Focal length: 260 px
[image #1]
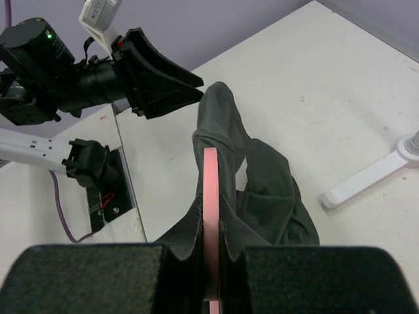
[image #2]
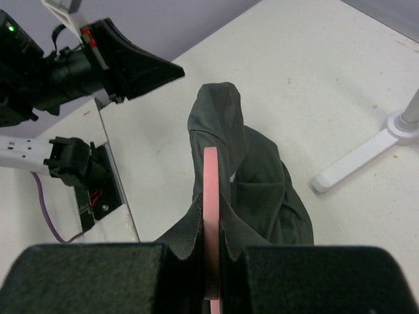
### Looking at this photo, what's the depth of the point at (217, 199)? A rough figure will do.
About 111 millimetres.

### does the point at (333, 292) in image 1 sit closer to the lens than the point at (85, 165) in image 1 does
Yes.

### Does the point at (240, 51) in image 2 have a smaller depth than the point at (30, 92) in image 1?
No.

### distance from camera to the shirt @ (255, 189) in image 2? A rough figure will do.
About 459 millimetres.

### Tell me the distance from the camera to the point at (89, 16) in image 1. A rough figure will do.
About 275 millimetres.

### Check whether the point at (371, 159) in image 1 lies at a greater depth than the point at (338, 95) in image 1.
No.

